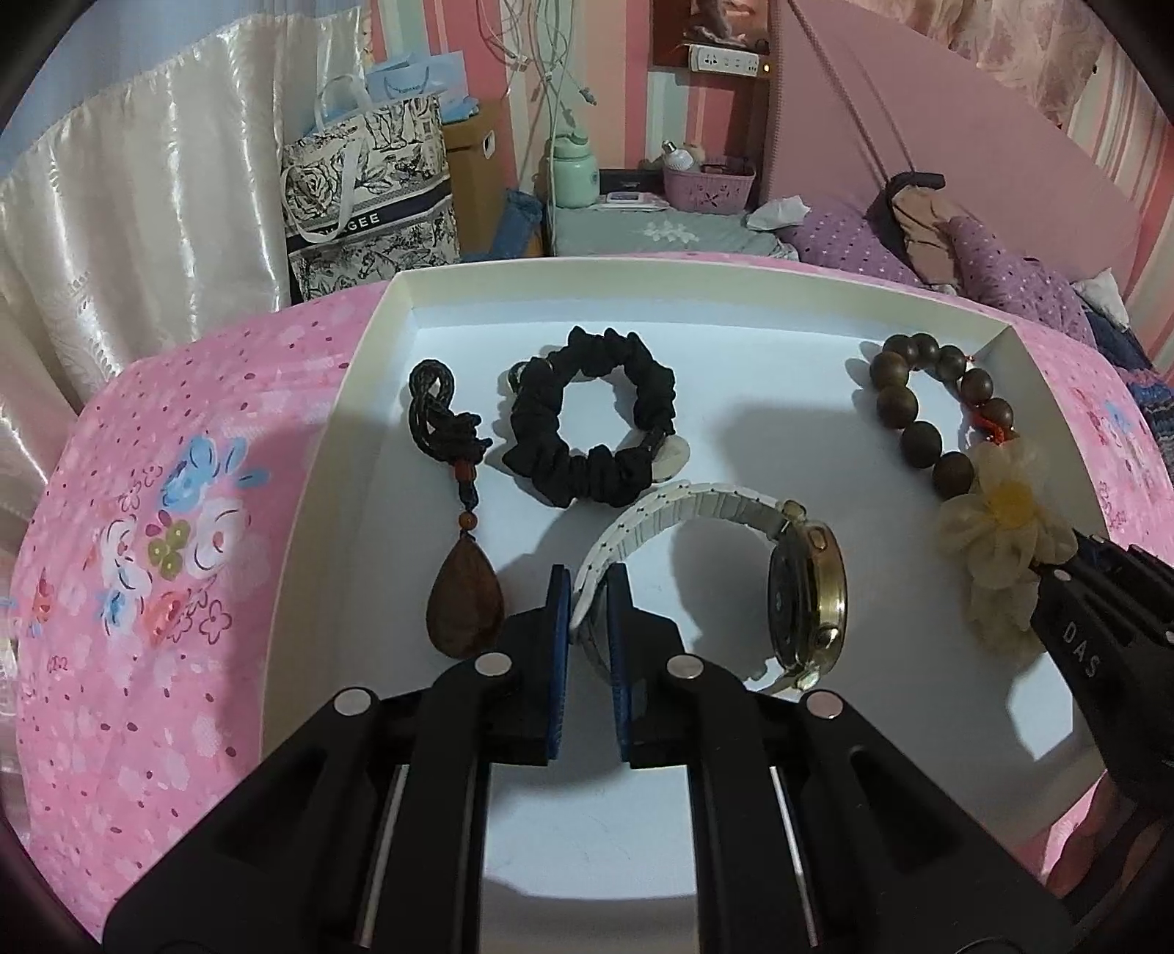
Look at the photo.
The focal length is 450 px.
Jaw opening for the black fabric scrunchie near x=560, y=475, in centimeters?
5.6 cm

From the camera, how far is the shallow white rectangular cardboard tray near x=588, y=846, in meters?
0.096 m

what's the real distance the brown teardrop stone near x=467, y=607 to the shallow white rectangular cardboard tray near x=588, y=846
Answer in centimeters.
8.1 cm

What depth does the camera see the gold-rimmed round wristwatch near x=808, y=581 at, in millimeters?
96 mm

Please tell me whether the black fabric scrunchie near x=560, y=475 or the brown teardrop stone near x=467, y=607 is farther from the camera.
the black fabric scrunchie

